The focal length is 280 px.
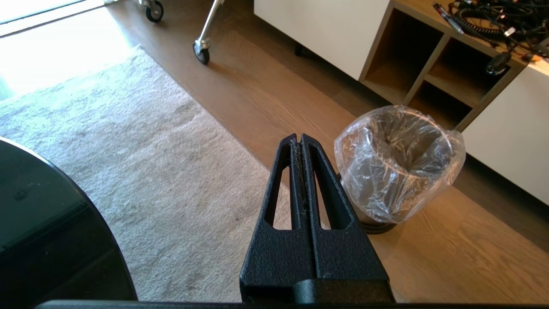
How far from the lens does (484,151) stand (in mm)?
847

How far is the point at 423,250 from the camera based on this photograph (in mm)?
816

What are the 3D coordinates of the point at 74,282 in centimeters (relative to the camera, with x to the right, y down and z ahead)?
(-22.0, 13.4, 30.6)

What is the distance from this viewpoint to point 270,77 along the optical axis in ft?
3.980

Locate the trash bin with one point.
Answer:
(398, 163)

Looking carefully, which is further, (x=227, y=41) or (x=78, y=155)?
(x=227, y=41)

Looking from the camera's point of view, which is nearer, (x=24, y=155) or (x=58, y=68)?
(x=24, y=155)

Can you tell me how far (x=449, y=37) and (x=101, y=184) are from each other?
1095mm

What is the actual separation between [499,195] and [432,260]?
0.377 metres

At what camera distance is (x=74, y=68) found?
45.69 inches

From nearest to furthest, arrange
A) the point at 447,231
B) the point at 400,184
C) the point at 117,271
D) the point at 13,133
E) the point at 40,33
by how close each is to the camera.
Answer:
the point at 117,271
the point at 400,184
the point at 447,231
the point at 13,133
the point at 40,33

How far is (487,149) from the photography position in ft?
2.736

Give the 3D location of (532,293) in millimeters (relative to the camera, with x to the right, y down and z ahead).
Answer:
(715, 366, 771)

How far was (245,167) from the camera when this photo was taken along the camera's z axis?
0.940 m

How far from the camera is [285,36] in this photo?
1.404 meters

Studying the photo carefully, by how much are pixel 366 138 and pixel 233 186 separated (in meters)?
0.449

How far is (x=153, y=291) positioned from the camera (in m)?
0.710

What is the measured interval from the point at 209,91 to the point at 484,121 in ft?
3.118
